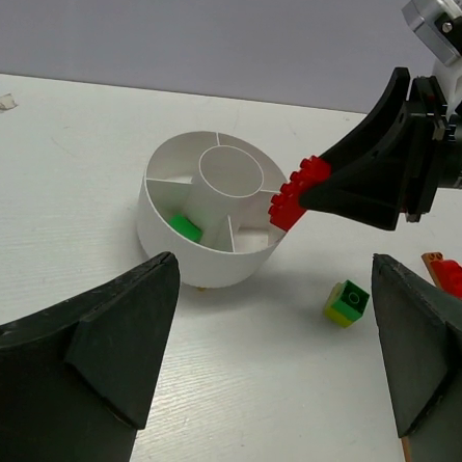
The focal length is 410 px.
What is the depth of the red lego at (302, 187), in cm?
34.9
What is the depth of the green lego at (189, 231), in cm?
38.7
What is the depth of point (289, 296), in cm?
46.5
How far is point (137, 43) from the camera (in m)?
0.505
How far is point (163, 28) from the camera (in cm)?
49.9
